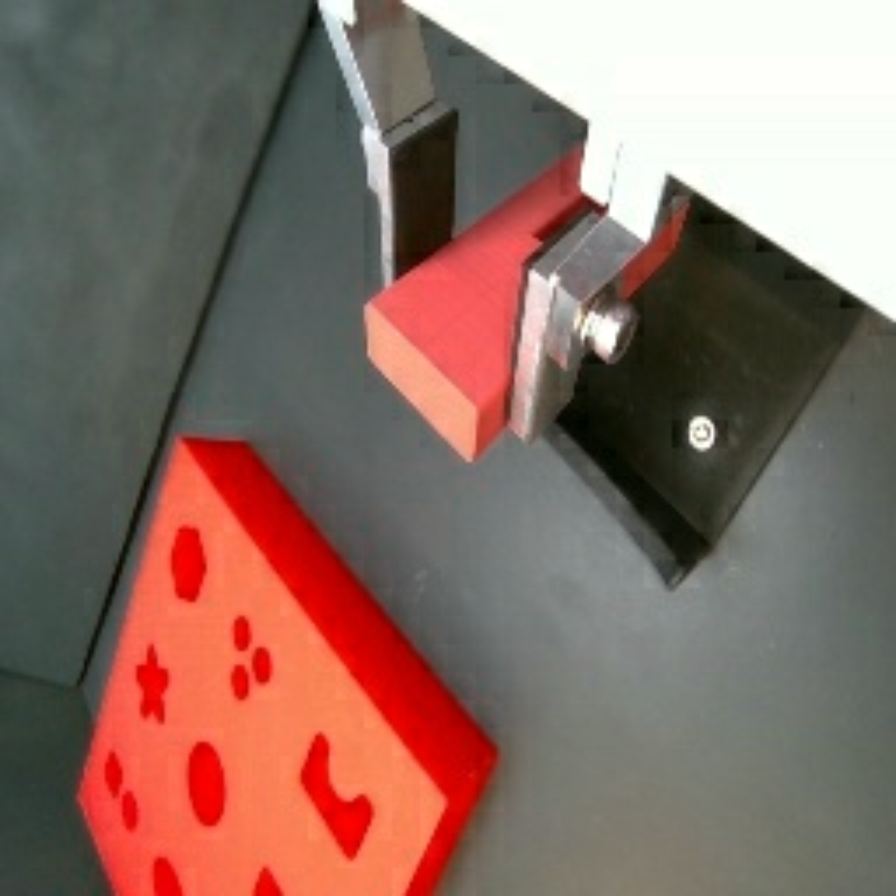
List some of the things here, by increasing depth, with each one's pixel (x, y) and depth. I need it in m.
- red shape sorting board: [442, 334]; 0.147 m
- red shape sorting board: [264, 726]; 0.288 m

